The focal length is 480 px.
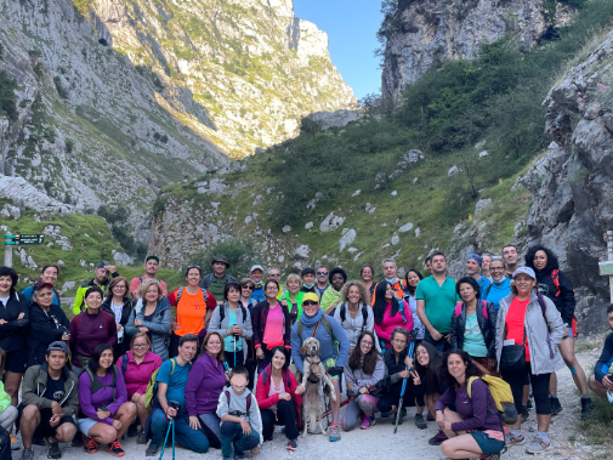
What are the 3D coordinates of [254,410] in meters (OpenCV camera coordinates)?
(-0.55, 1.91, 5.10)

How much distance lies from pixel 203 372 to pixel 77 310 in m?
2.34

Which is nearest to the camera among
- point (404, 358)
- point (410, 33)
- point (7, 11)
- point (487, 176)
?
point (404, 358)

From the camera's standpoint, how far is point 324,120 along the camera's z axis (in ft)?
115

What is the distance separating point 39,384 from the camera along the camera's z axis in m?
4.88

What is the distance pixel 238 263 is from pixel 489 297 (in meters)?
15.7

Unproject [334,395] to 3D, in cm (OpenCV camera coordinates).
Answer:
(32, 192, 565)

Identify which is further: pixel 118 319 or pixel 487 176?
pixel 487 176

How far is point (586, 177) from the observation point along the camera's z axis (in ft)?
28.9

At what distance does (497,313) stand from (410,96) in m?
27.4

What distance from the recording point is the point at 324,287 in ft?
25.8

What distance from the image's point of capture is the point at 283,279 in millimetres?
22305

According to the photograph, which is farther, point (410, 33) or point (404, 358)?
point (410, 33)

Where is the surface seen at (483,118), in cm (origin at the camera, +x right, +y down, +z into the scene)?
(914, -576, 2499)

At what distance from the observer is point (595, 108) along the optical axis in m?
8.48

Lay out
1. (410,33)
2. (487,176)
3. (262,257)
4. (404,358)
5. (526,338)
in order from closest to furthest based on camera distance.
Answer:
(526,338) → (404,358) → (487,176) → (262,257) → (410,33)

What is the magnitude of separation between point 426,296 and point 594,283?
454 cm

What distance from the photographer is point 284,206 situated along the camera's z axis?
80.2 feet

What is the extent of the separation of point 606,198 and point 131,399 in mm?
7877

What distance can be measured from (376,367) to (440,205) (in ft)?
48.0

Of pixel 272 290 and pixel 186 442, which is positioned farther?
pixel 272 290

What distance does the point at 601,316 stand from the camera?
8729 millimetres

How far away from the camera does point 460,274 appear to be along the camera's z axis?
1390 centimetres
